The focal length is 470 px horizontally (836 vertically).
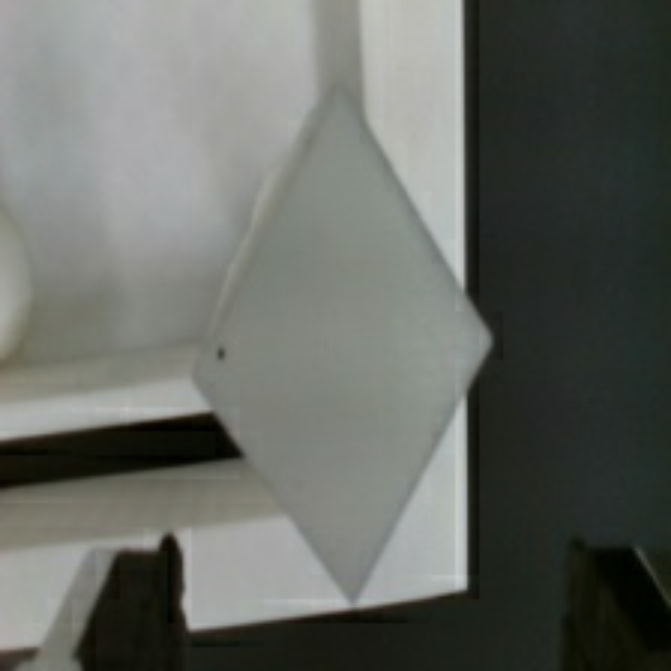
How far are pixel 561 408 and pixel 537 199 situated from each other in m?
0.04

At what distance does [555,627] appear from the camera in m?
0.18

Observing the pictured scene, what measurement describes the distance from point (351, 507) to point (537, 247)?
0.11 metres

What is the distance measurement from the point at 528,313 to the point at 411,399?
10.8 centimetres

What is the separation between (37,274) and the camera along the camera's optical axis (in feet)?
0.53

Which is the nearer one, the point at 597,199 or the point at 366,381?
the point at 366,381

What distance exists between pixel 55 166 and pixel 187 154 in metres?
0.04

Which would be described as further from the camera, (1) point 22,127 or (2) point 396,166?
(1) point 22,127

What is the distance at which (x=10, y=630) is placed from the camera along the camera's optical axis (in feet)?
0.49

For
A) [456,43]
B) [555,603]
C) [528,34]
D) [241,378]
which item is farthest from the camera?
[555,603]

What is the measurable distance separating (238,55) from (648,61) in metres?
0.13

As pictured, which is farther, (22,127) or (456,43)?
(22,127)

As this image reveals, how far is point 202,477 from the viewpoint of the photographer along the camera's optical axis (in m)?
0.15

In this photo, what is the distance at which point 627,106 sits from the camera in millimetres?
156

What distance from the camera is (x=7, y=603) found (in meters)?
0.15

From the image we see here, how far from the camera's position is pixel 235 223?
0.527ft

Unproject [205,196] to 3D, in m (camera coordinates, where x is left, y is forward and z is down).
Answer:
(0.045, 0.159, -0.025)

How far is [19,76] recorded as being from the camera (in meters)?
0.15

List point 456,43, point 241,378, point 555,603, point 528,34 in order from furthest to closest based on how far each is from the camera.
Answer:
point 555,603 → point 528,34 → point 456,43 → point 241,378

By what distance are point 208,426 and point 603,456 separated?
0.471 ft

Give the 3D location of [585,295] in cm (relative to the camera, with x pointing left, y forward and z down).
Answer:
(-8.5, 16.5, -0.7)

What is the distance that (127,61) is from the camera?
0.504ft

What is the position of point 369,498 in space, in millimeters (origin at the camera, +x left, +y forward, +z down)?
(-5, 74, 15)
